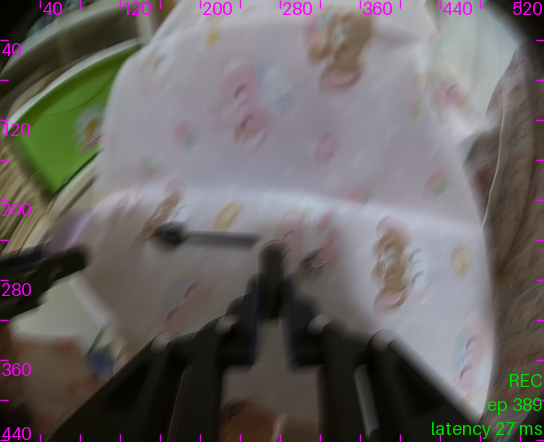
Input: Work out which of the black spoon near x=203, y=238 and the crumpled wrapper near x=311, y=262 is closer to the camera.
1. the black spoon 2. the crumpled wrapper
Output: 2
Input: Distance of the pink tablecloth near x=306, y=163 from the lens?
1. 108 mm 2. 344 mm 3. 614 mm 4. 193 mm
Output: 4
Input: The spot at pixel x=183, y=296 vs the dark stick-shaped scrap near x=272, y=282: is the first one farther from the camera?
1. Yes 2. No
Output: 1
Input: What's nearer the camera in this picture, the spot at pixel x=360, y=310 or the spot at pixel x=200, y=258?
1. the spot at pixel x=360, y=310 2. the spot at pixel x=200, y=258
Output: 1
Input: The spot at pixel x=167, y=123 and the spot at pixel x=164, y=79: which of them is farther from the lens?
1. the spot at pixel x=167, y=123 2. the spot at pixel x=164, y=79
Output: 1
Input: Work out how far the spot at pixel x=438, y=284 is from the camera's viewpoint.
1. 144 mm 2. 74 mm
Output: 1
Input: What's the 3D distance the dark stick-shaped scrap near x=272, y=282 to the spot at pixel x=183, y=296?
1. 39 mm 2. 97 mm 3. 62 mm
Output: 2
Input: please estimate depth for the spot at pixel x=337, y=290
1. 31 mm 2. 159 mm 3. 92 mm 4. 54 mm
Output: 2
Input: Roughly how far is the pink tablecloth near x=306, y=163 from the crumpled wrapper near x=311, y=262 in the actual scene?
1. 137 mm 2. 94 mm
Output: 2
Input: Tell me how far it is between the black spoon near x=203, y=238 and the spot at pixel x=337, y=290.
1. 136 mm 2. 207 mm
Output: 1
